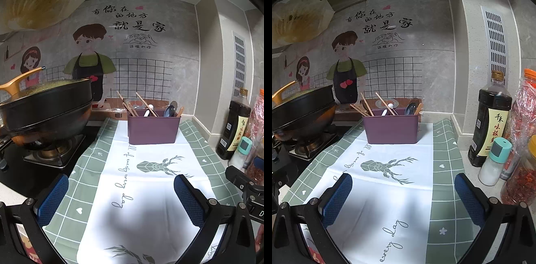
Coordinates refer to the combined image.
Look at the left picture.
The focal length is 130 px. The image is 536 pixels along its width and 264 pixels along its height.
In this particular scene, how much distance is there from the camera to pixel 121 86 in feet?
1.836

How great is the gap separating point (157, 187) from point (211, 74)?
18.79 inches

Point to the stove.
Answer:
(24, 166)

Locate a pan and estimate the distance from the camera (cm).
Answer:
[45,116], 22.0 cm

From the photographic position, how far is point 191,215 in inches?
2.69

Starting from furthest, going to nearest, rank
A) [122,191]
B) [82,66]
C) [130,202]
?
1. [82,66]
2. [122,191]
3. [130,202]

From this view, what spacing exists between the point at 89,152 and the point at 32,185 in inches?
8.05

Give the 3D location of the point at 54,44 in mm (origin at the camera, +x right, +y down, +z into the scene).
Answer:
(-391, -472, 440)

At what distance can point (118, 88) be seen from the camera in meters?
0.563

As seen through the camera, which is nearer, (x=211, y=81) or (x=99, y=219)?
(x=99, y=219)

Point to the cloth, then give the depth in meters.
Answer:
[140,193], 0.262 meters

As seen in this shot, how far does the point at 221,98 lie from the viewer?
1.200 feet

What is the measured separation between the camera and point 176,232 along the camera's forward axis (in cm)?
17.2

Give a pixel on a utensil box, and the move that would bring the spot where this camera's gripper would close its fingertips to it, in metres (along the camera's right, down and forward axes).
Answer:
(153, 130), offset (0.085, -0.046, 0.297)

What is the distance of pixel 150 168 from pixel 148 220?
0.158 m

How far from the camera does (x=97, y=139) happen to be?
0.437 m

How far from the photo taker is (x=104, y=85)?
1.828 feet

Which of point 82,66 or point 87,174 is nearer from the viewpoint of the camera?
point 87,174

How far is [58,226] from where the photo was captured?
0.527ft

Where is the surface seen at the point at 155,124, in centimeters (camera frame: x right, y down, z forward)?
(7.8, -2.4, 41.7)

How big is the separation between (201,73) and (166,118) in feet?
1.080
